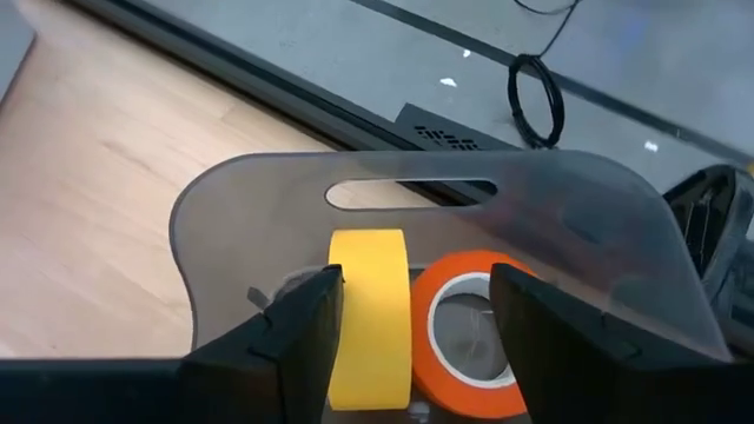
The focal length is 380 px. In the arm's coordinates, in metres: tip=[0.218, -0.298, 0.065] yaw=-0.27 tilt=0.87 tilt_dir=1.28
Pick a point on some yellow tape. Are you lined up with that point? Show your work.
Yellow tape: at (368, 312)
Spot straight below the gripper: (412, 287)
Offset right in the picture ≈ -0.013 m
Offset up in the picture ≈ -0.008 m
Picture right, in the arm's axes = (cos(yaw), sin(yaw)) = (cos(-0.27), sin(-0.27)) = (0.964, -0.267)
Picture up, in the arm's axes = (-sin(yaw), cos(yaw)) = (0.267, 0.964)
Move = offset right × picture right + offset up × picture up = -0.013 × (0.964, -0.267) + (-0.008) × (0.267, 0.964) = (-0.015, -0.004) m
Target = tip + move = (0.218, -0.298) + (-0.015, -0.004) = (0.203, -0.302) m
Length of the move = √((-0.015)² + (-0.004)²) = 0.016 m
Lined up (within 0.02 m)? 0.016 < 0.02, so yes
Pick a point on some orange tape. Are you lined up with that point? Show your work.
Orange tape: at (473, 336)
Spot straight below the gripper: (412, 287)
Offset right in the picture ≈ 0.030 m
Offset up in the picture ≈ -0.003 m
Picture right, in the arm's axes = (cos(yaw), sin(yaw)) = (cos(-0.27), sin(-0.27)) = (0.964, -0.267)
Picture up, in the arm's axes = (-sin(yaw), cos(yaw)) = (0.267, 0.964)
Move = offset right × picture right + offset up × picture up = 0.030 × (0.964, -0.267) + (-0.003) × (0.267, 0.964) = (0.028, -0.011) m
Target = tip + move = (0.218, -0.298) + (0.028, -0.011) = (0.246, -0.309) m
Length of the move = √(0.028² + (-0.011)²) = 0.030 m
Lined up (within 0.02 m)? 0.030 ≥ 0.02, so no
